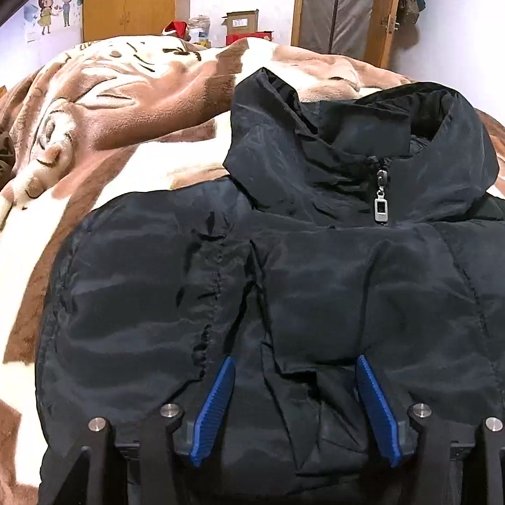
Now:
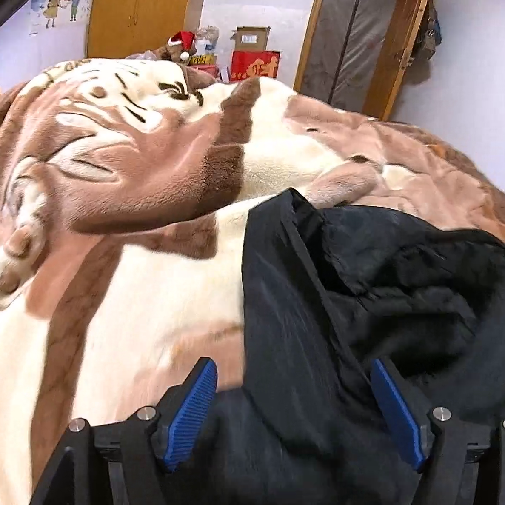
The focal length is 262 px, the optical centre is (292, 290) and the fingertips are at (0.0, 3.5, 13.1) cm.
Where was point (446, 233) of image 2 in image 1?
[398, 90]
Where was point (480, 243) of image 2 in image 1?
[429, 91]
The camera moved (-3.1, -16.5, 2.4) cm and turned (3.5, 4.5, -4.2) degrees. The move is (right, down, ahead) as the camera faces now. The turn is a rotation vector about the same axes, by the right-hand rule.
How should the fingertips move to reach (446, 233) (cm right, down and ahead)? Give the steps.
Match in image 1: (398, 90)
Lens distortion: too large to triangulate
Depth ≈ 23.4 cm
Right of the camera ≈ 16.1 cm
Down from the camera ≈ -5.9 cm
Offset = (right, down, depth) - fingertips = (16.1, -5.9, 23.4) - (0.0, 3.5, 13.1) = (16.1, -9.4, 10.3) cm
If I closed now, would that point be between the fingertips? no
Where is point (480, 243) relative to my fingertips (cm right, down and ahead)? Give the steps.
Match in image 1: (429, 91)
Lens distortion: too large to triangulate
Depth ≈ 21.6 cm
Right of the camera ≈ 19.5 cm
Down from the camera ≈ -4.9 cm
Offset = (right, down, depth) - fingertips = (19.5, -4.9, 21.6) - (0.0, 3.5, 13.1) = (19.5, -8.4, 8.5) cm
If I closed now, would that point be between the fingertips? no
